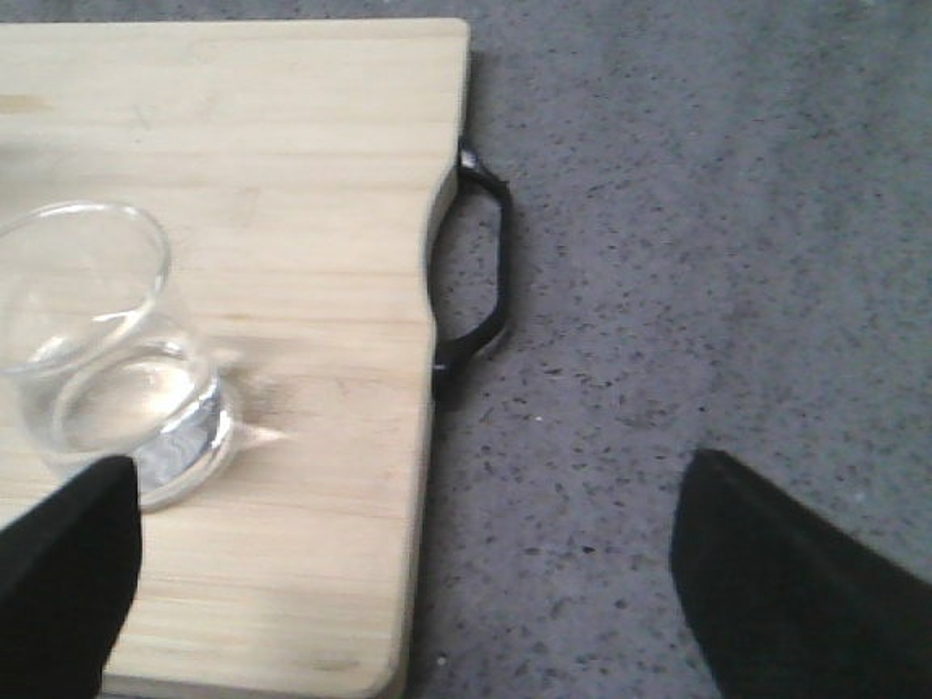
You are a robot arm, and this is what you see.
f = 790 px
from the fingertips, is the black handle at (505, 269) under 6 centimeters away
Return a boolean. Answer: false
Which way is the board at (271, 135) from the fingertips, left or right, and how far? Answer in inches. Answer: From here, 2.1 inches to the left.
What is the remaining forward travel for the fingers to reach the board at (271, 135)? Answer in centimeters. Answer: Looks like 20.3 centimeters.
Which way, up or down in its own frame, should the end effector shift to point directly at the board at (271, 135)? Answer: It's up in the gripper's frame.
